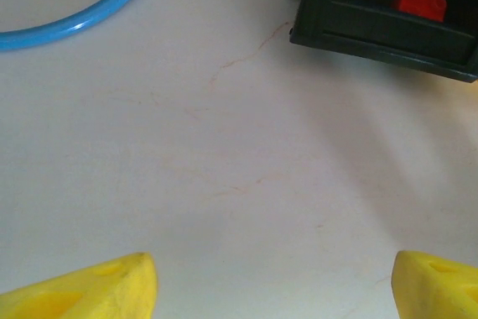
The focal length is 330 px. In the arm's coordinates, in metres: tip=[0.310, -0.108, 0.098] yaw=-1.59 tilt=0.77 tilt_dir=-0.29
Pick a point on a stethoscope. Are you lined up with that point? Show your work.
Stethoscope: pixel (53, 31)
Where the gripper would land if it went straight down: (233, 258)
Offset right in the image ≈ -0.100 m
Offset up in the image ≈ 0.116 m
Image right, in the arm's axes = (cos(yaw), sin(yaw)) = (cos(-1.59), sin(-1.59)) = (-0.019, -1.000)
Image up, in the arm's axes = (-sin(yaw), cos(yaw)) = (1.000, -0.019)
Move = offset right · image right + offset up · image up = -0.100 · (-0.019, -1.000) + 0.116 · (1.000, -0.019) = (0.118, 0.098) m
New position = tip + move = (0.310, -0.108) + (0.118, 0.098) = (0.428, -0.010) m
Distance to move = √(0.118² + 0.098²) = 0.153 m
Lined up (within 0.02 m)? 0.153 ≥ 0.02, so no
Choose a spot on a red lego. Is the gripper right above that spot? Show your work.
Red lego: pixel (414, 2)
Where the gripper would land if it went straight down: (233, 258)
Offset right in the image ≈ 0.111 m
Offset up in the image ≈ 0.157 m
Image right, in the arm's axes = (cos(yaw), sin(yaw)) = (cos(-1.59), sin(-1.59)) = (-0.019, -1.000)
Image up, in the arm's axes = (-sin(yaw), cos(yaw)) = (1.000, -0.019)
Move = offset right · image right + offset up · image up = 0.111 · (-0.019, -1.000) + 0.157 · (1.000, -0.019) = (0.155, -0.114) m
New position = tip + move = (0.310, -0.108) + (0.155, -0.114) = (0.465, -0.222) m
Distance to move = √(0.155² + (-0.114)²) = 0.192 m
Lined up (within 0.02 m)? 0.192 ≥ 0.02, so no
